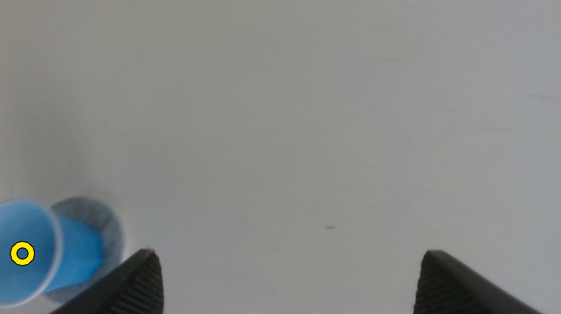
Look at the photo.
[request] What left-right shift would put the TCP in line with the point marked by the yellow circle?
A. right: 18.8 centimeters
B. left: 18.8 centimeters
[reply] B
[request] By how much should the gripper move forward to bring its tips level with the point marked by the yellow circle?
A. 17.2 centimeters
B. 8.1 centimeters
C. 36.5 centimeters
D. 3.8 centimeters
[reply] A
